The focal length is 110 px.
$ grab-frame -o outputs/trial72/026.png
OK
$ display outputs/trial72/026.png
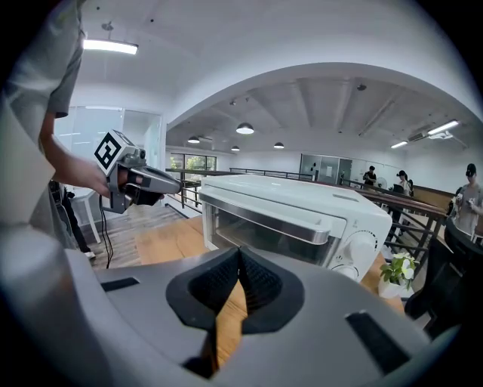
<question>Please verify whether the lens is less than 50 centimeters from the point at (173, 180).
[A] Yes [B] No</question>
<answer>A</answer>
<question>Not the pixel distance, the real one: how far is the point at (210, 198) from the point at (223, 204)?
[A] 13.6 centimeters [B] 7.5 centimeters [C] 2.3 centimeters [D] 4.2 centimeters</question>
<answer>D</answer>
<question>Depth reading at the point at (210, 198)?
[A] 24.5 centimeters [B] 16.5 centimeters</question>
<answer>A</answer>
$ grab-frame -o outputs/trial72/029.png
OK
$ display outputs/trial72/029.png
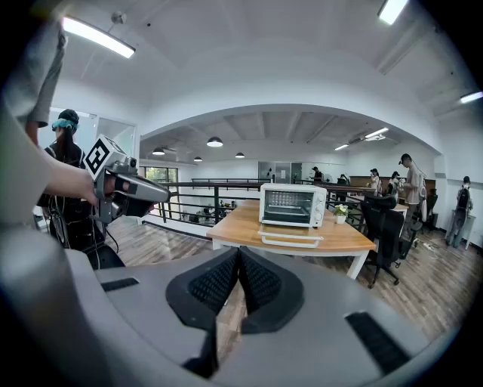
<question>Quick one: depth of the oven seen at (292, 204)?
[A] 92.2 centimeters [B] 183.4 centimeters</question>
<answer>A</answer>
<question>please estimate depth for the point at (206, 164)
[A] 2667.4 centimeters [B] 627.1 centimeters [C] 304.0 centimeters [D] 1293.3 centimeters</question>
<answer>B</answer>
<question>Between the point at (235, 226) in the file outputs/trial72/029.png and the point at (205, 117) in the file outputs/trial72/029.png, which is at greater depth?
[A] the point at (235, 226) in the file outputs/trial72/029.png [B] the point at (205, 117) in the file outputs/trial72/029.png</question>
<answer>B</answer>
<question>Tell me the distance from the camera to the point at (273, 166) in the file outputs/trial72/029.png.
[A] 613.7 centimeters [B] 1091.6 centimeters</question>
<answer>A</answer>
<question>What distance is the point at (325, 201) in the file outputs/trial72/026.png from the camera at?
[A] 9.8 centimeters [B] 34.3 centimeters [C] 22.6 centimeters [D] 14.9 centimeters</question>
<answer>D</answer>
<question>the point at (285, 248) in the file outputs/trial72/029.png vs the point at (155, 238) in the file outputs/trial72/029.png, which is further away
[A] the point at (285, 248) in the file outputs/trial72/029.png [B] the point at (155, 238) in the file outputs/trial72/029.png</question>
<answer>B</answer>
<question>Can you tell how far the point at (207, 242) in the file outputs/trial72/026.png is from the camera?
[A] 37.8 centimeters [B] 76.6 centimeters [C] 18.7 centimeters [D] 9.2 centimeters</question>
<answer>A</answer>
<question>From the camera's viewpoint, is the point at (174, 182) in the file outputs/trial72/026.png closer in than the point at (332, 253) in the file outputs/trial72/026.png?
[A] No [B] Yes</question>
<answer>A</answer>
